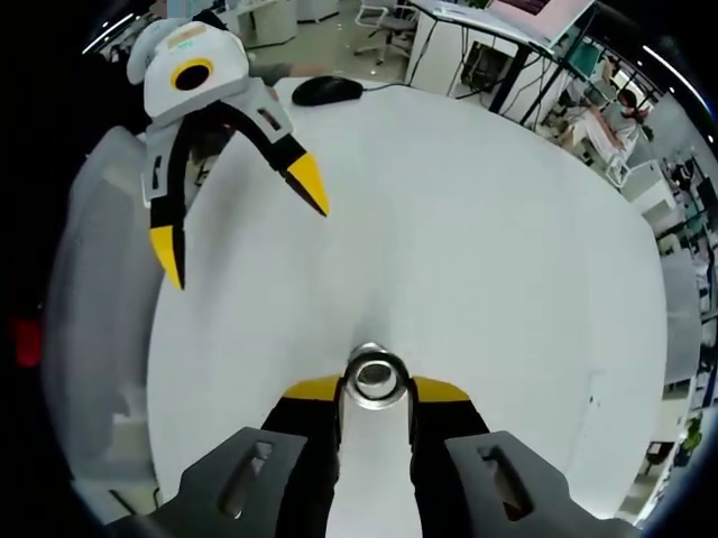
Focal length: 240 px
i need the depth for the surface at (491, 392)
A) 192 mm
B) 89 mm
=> A)
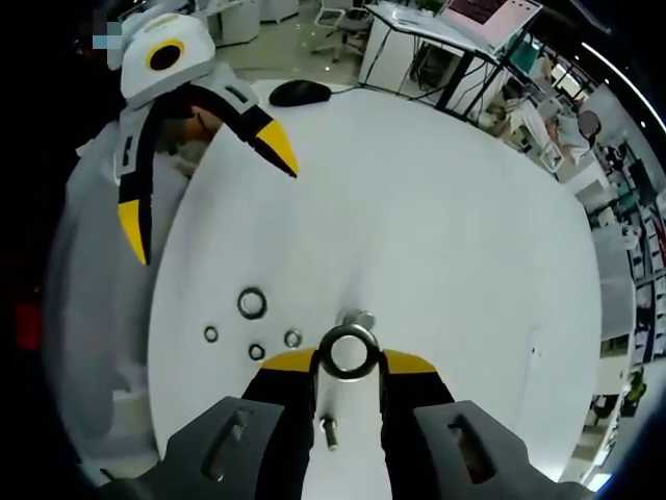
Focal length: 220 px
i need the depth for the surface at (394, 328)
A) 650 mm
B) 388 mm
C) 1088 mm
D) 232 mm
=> D)
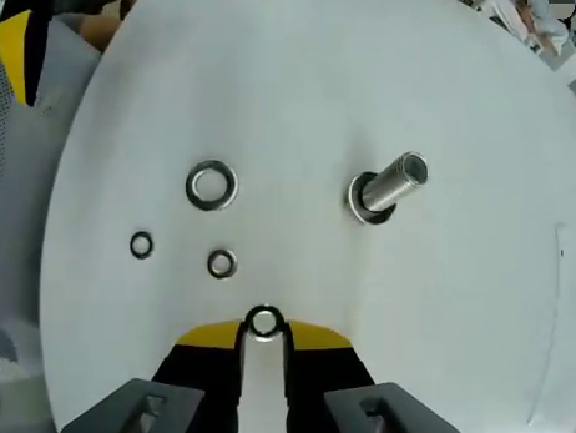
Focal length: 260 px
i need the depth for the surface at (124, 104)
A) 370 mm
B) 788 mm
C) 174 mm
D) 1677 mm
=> C)
